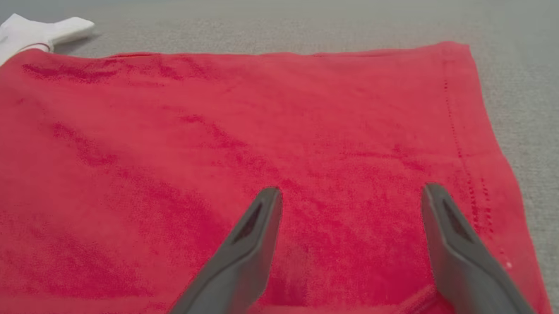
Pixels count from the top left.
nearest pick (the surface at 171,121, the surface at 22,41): the surface at 171,121
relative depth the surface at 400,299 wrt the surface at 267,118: -71 millimeters
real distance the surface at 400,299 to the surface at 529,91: 135 millimeters
